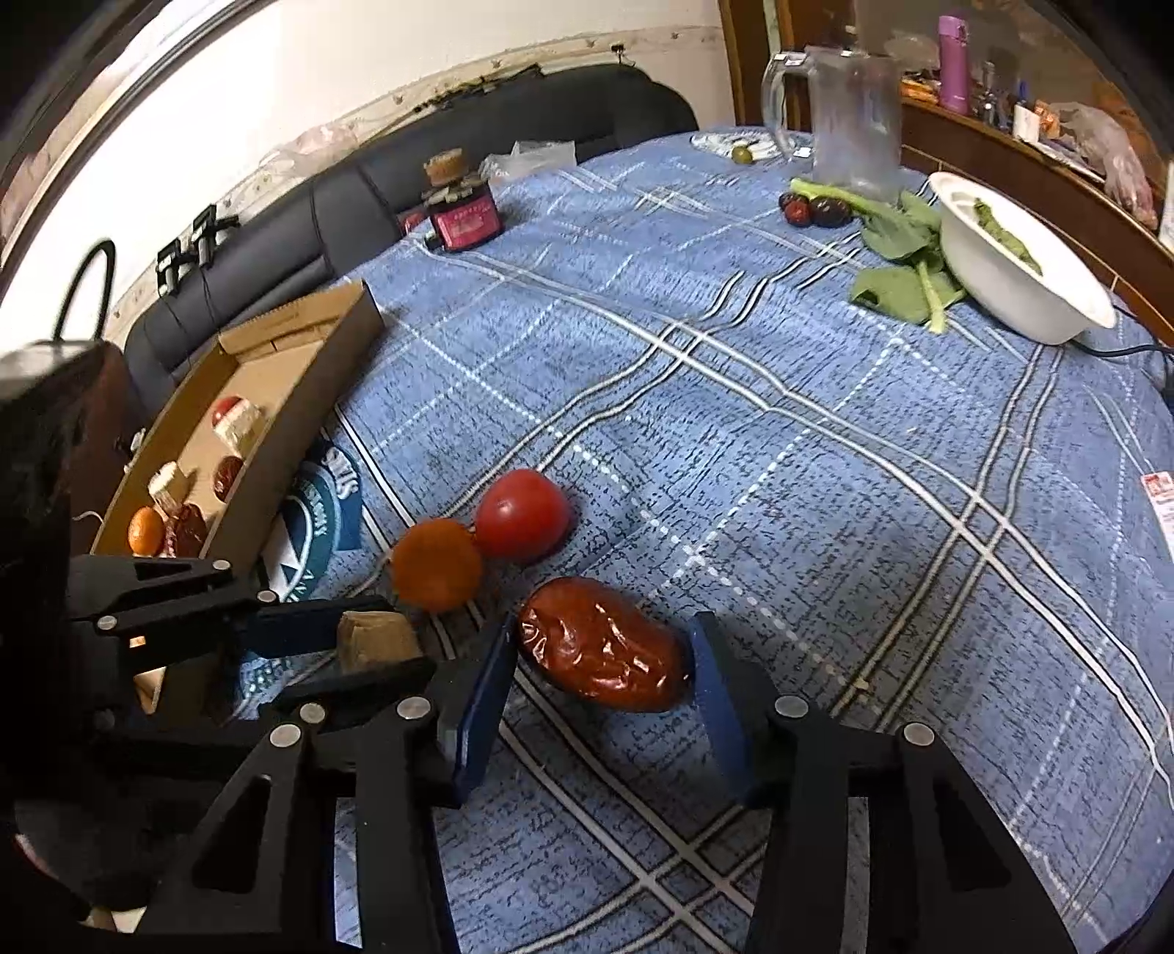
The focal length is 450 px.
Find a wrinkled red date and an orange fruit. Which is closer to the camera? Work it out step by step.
Wrinkled red date: pixel (596, 647), depth ≈ 10.5 cm
Orange fruit: pixel (434, 558), depth ≈ 13.6 cm
Comparison: 10.5 < 13.6
Closer to the camera: wrinkled red date
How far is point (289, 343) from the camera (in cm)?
30.0
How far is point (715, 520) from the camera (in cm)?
15.2
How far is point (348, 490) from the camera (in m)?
0.197
